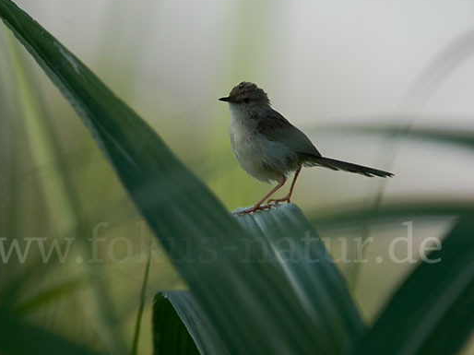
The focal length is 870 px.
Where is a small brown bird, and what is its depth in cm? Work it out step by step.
Location: (274, 143)
Endpoints: (219, 99), (390, 176)
Size in pixels = √((390 − 219)² + (176 − 99)²) = 188 px
Physical size ≈ 10.3 cm
Distance = focal length × physical size ÷ size in pixels = 870 × 10.3 ÷ 188 = 47.7 cm
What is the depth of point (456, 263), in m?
0.248
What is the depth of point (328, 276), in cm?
29.6
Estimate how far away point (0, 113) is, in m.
0.507
